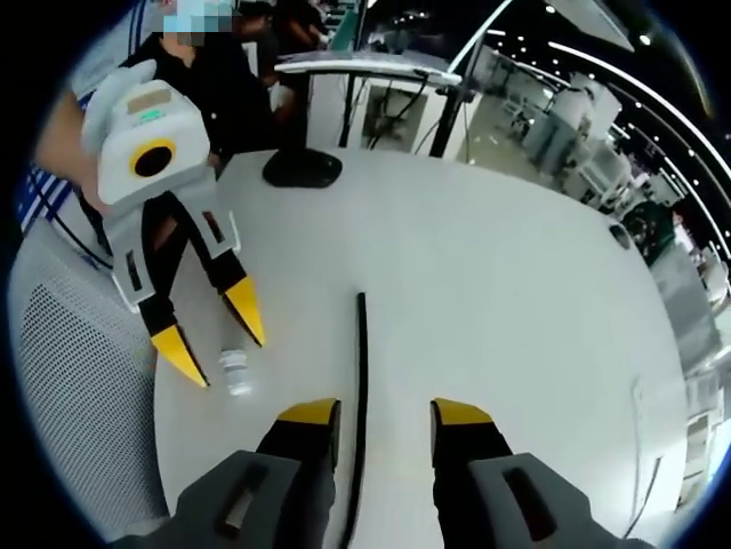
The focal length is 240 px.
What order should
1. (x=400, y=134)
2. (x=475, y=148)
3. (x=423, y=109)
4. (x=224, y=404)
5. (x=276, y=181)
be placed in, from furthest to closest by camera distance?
(x=475, y=148)
(x=400, y=134)
(x=423, y=109)
(x=276, y=181)
(x=224, y=404)

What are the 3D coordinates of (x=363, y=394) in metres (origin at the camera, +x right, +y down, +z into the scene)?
(-0.009, 0.079, 0.162)

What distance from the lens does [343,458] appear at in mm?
136

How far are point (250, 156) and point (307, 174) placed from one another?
0.140 meters

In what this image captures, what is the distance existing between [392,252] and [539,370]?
196mm

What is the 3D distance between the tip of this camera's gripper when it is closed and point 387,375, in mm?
49

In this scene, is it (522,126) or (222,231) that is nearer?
(222,231)

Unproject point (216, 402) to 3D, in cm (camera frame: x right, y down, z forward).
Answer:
(-12.0, 8.8, 13.7)

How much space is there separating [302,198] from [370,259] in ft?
0.384

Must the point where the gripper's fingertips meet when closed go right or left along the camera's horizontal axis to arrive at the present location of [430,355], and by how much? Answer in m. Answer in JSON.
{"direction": "right", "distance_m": 0.040}

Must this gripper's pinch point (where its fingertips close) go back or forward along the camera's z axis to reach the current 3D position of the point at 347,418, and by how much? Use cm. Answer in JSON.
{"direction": "forward", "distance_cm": 2.7}

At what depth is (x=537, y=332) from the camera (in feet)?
0.712

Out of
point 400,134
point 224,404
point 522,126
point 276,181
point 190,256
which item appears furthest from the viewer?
point 522,126

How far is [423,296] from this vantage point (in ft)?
0.713

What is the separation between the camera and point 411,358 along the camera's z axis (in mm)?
185

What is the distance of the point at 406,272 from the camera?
0.229 meters

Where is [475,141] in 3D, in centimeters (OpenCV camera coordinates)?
(121.6, -174.7, 240.3)

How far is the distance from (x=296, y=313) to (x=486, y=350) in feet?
0.552

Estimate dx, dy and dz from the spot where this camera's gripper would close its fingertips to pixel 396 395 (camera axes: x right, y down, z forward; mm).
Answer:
(12, 21, 42)

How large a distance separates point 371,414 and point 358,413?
0.39 inches

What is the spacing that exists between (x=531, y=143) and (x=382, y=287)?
3662 mm

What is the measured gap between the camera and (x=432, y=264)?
24.0cm

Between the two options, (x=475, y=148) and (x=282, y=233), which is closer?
(x=282, y=233)

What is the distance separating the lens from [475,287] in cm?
23.4

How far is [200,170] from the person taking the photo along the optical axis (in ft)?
0.386

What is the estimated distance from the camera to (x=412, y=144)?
158.6cm

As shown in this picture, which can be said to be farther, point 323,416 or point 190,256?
point 190,256
